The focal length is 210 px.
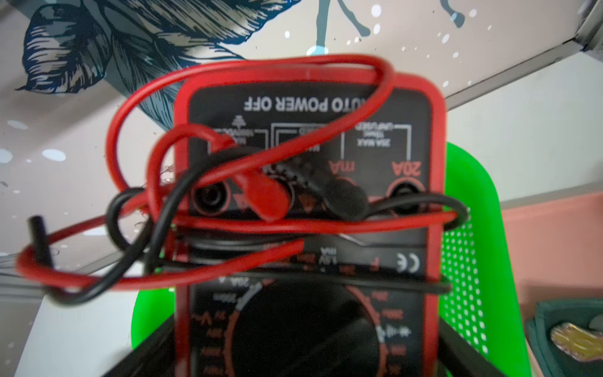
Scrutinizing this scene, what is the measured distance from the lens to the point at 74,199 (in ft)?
1.231

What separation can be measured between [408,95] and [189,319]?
94 millimetres

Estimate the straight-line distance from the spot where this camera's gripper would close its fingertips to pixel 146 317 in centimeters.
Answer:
26.7

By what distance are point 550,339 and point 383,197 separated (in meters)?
0.270

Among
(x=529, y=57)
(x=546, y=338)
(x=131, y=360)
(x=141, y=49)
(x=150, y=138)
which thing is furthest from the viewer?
(x=529, y=57)

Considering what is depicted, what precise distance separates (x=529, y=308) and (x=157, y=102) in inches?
19.17

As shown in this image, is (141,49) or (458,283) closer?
(458,283)

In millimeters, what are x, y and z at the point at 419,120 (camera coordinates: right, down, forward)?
(35, -19, 65)

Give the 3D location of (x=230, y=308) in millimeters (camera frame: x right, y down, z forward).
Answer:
(-23, 35, 66)

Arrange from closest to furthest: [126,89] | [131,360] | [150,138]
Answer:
1. [131,360]
2. [126,89]
3. [150,138]

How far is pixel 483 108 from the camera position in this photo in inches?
12.73

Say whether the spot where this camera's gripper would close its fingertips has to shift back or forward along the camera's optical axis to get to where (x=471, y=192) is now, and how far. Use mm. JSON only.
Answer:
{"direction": "forward", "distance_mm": 107}

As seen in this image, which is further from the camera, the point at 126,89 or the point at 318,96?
the point at 126,89

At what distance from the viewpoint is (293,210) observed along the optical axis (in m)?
0.064

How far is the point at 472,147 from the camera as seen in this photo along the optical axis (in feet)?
0.993

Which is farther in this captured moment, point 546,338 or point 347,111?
point 546,338

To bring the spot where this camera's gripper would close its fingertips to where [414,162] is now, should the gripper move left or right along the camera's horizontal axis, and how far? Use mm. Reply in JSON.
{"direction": "right", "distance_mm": 33}

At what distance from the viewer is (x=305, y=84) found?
65 mm

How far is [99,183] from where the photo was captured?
0.365 m

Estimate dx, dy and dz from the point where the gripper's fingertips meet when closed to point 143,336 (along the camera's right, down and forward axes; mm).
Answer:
(-187, 111, 150)

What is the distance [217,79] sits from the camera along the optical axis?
0.216 feet

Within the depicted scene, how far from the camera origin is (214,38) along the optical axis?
10.06 inches

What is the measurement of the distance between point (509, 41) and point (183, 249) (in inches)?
20.26

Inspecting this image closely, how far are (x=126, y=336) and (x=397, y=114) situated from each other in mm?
516

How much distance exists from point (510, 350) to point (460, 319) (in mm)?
46

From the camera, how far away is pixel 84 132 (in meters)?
0.297

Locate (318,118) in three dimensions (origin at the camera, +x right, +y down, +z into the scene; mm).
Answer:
(5, -19, 64)
